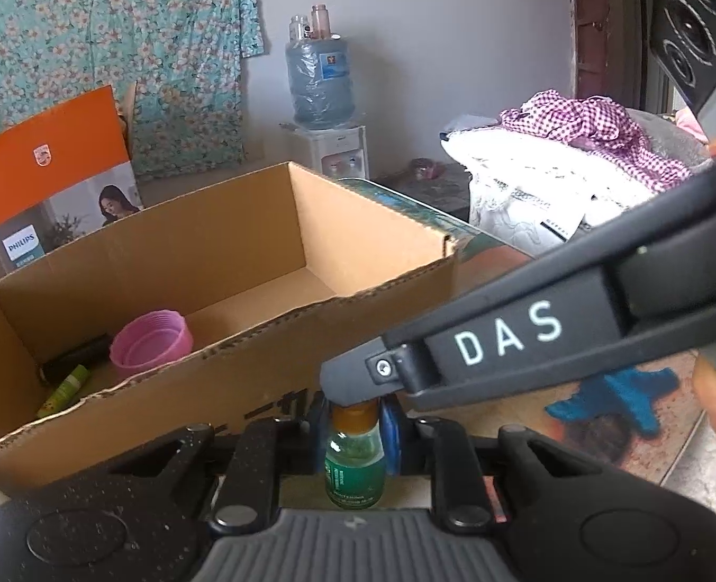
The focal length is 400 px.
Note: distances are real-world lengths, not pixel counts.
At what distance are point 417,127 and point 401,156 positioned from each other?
0.187 meters

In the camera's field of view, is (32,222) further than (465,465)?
Yes

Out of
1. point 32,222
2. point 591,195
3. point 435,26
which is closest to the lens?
point 591,195

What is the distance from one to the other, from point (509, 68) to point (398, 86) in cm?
86.4

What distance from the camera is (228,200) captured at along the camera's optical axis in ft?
1.118

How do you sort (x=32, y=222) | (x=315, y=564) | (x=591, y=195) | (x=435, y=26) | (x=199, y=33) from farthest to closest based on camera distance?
(x=435, y=26) > (x=199, y=33) > (x=32, y=222) > (x=591, y=195) > (x=315, y=564)

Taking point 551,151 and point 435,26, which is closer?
point 551,151

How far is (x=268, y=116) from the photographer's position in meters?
1.610

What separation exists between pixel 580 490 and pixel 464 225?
434 mm

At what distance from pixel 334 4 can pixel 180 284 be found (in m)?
1.732

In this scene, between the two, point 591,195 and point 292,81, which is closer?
point 591,195

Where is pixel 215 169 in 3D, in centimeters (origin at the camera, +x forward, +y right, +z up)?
(159.9, -62.3, 53.9)

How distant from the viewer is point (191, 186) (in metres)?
1.576

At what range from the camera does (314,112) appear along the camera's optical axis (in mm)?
1516

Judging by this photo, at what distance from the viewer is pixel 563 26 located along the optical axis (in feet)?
6.864

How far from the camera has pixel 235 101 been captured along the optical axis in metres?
1.506

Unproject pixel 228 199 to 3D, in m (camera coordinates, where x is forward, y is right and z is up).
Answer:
(0.340, -0.118, 0.084)

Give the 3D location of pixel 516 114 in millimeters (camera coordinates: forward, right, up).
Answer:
(602, 275, 311)

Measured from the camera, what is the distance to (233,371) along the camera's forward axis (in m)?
0.154

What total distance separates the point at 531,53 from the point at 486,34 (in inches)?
17.38

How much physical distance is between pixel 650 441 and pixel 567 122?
470 millimetres

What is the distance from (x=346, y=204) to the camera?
0.283 meters

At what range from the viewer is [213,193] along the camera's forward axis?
33.0 centimetres
